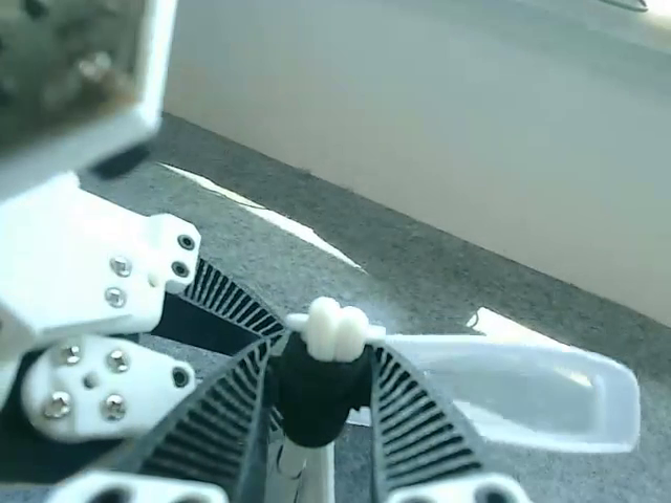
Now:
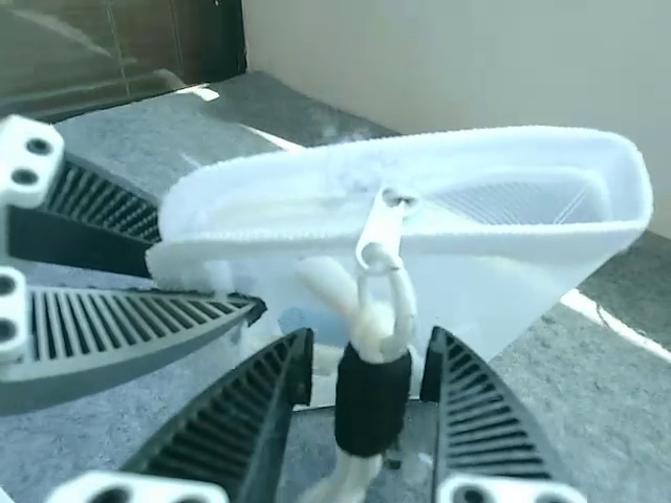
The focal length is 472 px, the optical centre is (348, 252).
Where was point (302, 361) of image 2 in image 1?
on the gripper
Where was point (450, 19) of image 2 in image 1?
[257, 29]
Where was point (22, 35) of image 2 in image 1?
out of view
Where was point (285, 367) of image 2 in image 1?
on the gripper
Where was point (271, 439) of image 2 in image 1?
on the gripper
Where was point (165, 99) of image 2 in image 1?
out of view
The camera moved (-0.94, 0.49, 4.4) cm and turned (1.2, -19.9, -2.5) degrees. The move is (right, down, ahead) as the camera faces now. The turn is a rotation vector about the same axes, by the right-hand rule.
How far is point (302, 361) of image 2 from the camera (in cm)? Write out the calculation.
In image 1: it moves with the camera, so can't triangulate
Depth ≈ 11.6 cm
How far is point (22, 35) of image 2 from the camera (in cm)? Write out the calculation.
In image 1: out of view, so can't triangulate
Depth ≈ 58.5 cm
